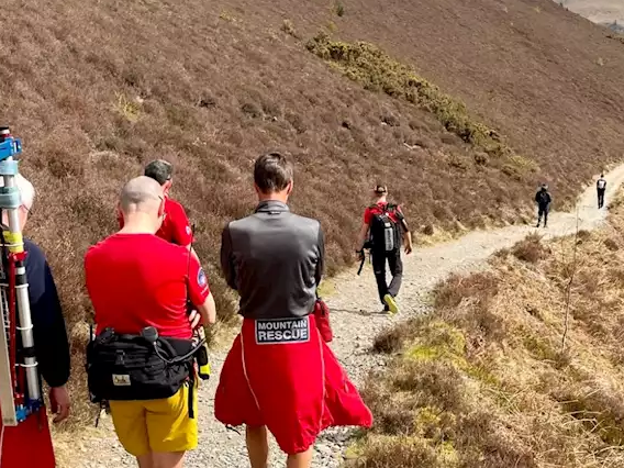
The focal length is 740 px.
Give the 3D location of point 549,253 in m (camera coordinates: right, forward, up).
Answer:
(6.34, 18.98, -0.51)

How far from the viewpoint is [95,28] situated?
22249 millimetres

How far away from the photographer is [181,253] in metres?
4.61

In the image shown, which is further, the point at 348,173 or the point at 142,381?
the point at 348,173

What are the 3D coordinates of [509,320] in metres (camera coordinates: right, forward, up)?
(3.44, 12.48, -1.50)

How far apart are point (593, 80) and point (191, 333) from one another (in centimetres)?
5860

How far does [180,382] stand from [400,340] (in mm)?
6476

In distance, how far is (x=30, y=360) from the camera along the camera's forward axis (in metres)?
4.34

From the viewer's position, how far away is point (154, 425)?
4.67m

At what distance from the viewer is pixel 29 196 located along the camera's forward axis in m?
4.42

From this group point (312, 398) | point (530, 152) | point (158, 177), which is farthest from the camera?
point (530, 152)

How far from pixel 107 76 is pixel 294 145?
5.45 meters

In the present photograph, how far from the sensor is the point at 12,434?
15.2 ft

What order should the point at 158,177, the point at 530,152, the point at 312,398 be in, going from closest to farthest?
1. the point at 312,398
2. the point at 158,177
3. the point at 530,152

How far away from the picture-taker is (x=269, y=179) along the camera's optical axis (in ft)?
16.8

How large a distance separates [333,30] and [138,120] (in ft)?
76.9

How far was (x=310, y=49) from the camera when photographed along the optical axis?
114ft

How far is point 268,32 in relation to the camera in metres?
33.6

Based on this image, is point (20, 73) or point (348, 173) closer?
point (20, 73)

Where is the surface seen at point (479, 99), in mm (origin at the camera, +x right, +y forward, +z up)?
(9670, 41403, 7723)

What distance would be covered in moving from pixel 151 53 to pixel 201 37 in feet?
17.1

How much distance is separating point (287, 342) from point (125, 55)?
58.3ft

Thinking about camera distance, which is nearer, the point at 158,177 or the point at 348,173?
the point at 158,177
